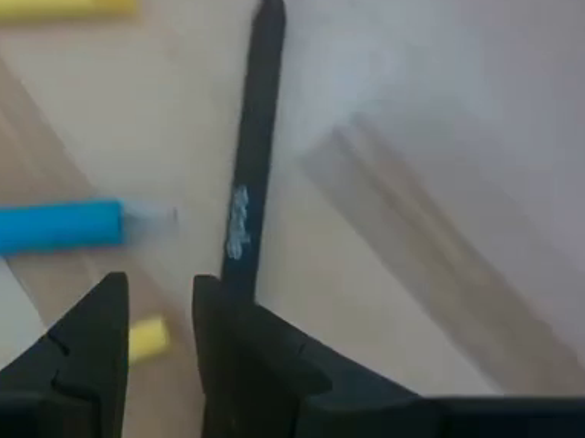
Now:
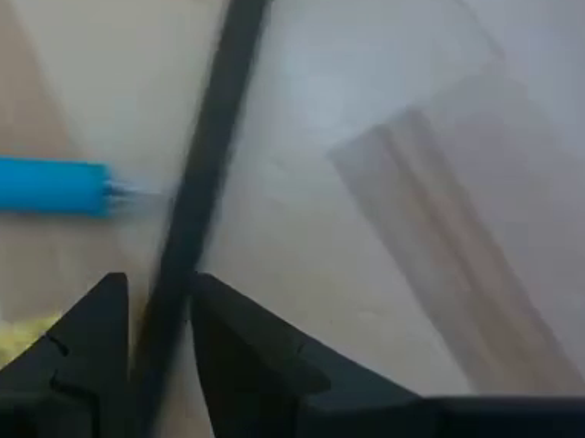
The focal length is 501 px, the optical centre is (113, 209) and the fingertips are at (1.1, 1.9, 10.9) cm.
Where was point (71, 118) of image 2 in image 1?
[86, 166]
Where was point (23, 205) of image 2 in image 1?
[57, 244]
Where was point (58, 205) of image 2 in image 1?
[86, 239]
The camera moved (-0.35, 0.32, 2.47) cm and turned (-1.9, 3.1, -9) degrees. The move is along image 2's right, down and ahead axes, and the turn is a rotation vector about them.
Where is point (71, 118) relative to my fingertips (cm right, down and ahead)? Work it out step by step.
Same point in image 1: (86, 166)
Lens distortion: small
With the camera's turn undone = (86, 166) rotated by (1.9, -3.1, 9) degrees = (67, 143)
Disparity in y = 143 - 118 = 25 px
Pixels from centre = 143 - 209 = -66 px
Depth = (focal length * move down - pixels from centre * move ahead) / disparity = (501 * 0.32 - (-66) * 2.47) / 25 = (160.32 - (-163.02)) / 25 = 323.34 / 25 = 12.9 cm
Right of the camera = (x - centre x) * depth / focal length = (71 - 113) * 12.9 / 501 = -1.1 cm
Down from the camera = (y - centre y) * depth / focal length = (118 - 209) * 12.9 / 501 = -2.3 cm
Offset = (right, down, depth) - fingertips = (-1.1, -2.3, 12.9) - (1.1, 1.9, 10.9) = (-2.2, -4.2, 2.0) cm
Would closing now pinch that exact spot? no
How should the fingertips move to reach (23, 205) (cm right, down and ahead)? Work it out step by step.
Same point in image 1: (57, 244)
Lens distortion: small
With the camera's turn undone = (57, 244) rotated by (1.9, -3.1, 9) degrees = (26, 216)
Disparity in y = 216 - 205 = 11 px
Pixels from centre = 216 - 209 = 7 px
Depth = (focal length * move down - pixels from centre * move ahead) / disparity = (501 * 0.32 - 7 * 2.47) / 11 = (160.32 - 17.29) / 11 = 143.03 / 11 = 13.0 cm
Right of the camera = (x - centre x) * depth / focal length = (23 - 113) * 13.0 / 501 = -2.3 cm
Down from the camera = (y - centre y) * depth / focal length = (205 - 209) * 13.0 / 501 = -0.1 cm
Offset = (right, down, depth) - fingertips = (-2.3, -0.1, 13.0) - (1.1, 1.9, 10.9) = (-3.4, -2.0, 2.1) cm
Would closing now pinch that exact spot? no
